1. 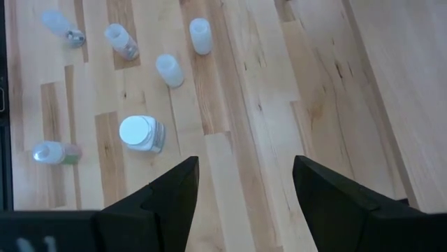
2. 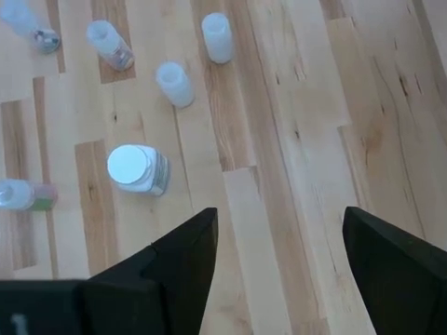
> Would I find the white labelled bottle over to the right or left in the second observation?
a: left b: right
a
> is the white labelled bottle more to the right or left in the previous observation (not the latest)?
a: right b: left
b
